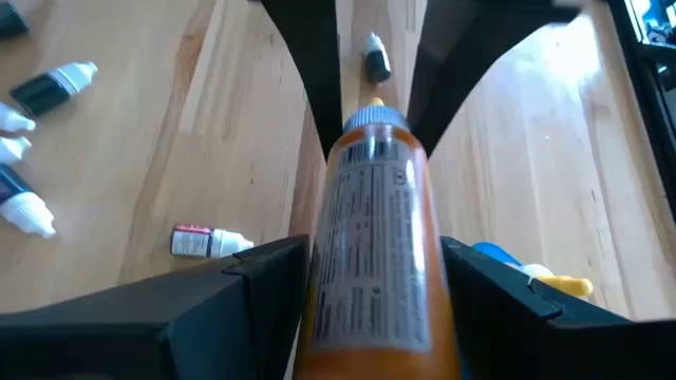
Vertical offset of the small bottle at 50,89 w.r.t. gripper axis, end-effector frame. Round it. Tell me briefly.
Looks like 4cm up.

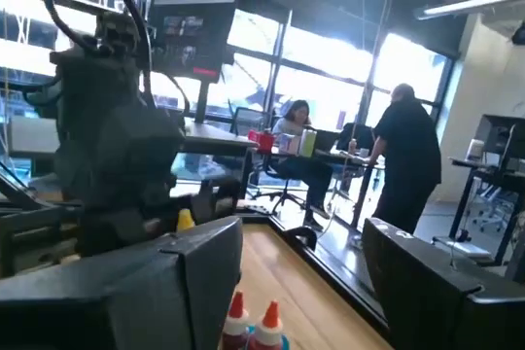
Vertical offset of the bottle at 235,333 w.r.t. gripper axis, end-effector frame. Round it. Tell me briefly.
Looks like 20cm down.

